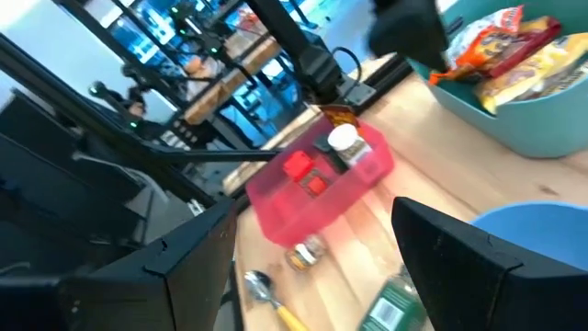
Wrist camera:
gripper tip distance to the packet at (487, 36): 43.5 centimeters
